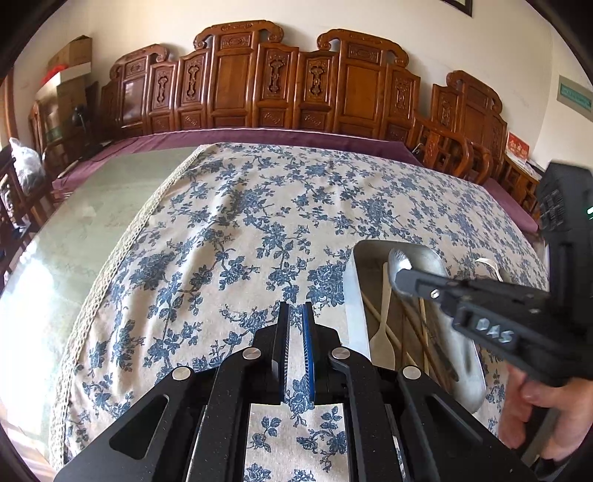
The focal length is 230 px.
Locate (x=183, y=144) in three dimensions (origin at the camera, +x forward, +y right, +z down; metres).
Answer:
(0.900, -0.533, -0.510)

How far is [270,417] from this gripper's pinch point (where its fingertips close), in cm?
11.9

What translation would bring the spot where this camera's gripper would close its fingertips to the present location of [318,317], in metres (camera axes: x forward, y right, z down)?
(0.111, 0.025, 0.037)

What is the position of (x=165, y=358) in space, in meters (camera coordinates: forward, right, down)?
(0.188, -0.134, 0.109)

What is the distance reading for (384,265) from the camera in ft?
0.91

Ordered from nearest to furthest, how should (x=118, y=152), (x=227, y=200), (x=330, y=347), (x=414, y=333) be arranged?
(x=330, y=347)
(x=414, y=333)
(x=227, y=200)
(x=118, y=152)

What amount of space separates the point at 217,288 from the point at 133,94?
5.263 feet

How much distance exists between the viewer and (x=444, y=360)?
203 millimetres

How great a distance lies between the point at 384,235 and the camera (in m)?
0.35

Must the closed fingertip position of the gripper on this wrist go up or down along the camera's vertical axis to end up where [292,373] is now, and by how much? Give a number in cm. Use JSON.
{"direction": "down", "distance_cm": 8.1}

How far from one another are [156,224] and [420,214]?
492 millimetres

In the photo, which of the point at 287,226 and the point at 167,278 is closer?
the point at 167,278

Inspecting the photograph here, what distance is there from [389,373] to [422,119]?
1314 millimetres

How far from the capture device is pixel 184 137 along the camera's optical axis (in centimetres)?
98.1

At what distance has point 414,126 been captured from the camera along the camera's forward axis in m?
1.02

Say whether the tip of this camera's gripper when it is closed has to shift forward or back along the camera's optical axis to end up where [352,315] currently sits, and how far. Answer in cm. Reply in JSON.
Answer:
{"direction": "forward", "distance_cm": 8.9}

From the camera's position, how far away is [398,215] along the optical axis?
0.40 m

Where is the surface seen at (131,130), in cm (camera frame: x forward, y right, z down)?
(106.1, -110.4, -81.4)

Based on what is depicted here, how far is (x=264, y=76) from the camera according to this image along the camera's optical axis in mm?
956

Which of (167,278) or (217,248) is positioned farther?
(217,248)

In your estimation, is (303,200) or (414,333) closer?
(414,333)

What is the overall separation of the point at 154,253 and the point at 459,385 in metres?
0.42

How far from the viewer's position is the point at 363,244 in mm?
255

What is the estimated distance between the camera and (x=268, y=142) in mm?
912

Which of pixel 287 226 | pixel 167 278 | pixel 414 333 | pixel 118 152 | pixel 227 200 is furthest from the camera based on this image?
pixel 118 152

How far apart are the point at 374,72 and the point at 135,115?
1.50 m

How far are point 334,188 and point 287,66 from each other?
3.300ft
